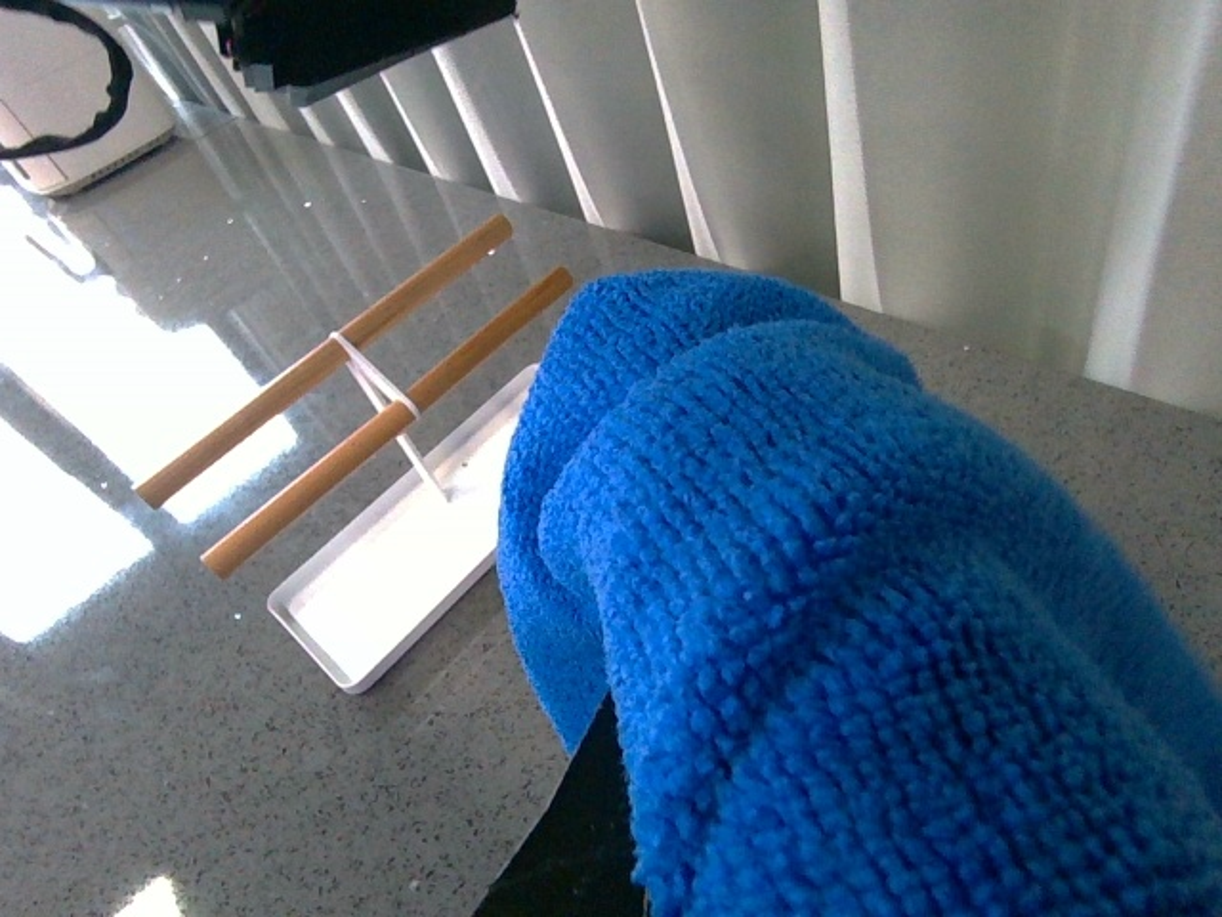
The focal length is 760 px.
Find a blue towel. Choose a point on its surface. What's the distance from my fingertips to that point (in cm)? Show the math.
Where the fingertips would meet: at (671, 638), depth ≈ 10.0 cm
Blue towel: at (905, 696), depth ≈ 5.6 cm
Ahead = object depth - fingertip depth = 5.6 - 10.0 = -4.4 cm
Right of the fingertips ≈ 1.4 cm
Down from the fingertips ≈ -0.6 cm
Straight-line distance = √(ahead² + right² + down²) = √((-4.4)² + 1.4² + (-0.6)²) = 4.7 cm
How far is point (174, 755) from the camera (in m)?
0.42
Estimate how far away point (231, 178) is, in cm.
118.6
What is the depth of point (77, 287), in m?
1.04
